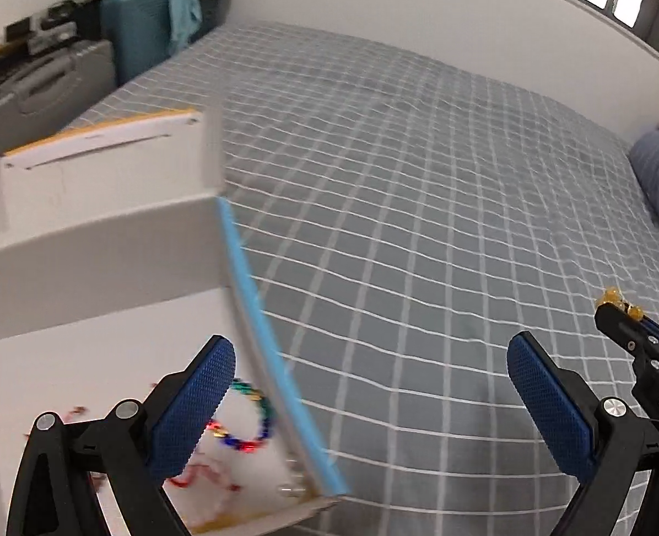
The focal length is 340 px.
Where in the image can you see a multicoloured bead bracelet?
(251, 414)

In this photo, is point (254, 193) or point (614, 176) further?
point (614, 176)

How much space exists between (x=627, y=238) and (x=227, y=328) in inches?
31.37

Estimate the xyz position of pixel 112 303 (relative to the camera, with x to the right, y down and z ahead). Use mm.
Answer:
(-217, 38, 287)

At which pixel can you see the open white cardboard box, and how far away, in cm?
(96, 244), 23.1 cm

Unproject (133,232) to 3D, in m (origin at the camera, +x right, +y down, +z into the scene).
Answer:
(-0.160, -0.026, 0.242)

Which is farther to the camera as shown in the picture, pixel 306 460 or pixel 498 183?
pixel 498 183

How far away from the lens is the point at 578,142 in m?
0.74

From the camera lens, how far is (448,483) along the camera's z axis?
238 mm

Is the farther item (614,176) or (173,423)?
(614,176)

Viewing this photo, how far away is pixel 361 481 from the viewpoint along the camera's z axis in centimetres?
23.8

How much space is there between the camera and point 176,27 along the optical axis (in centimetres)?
73.0

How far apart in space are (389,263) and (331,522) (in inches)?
11.37

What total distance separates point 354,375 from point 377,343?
0.04 metres

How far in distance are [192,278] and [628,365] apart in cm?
55.8

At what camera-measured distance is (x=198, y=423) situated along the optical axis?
0.09m

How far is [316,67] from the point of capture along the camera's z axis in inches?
30.83

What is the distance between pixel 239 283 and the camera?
0.697 ft

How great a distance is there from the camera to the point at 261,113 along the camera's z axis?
62.0 centimetres
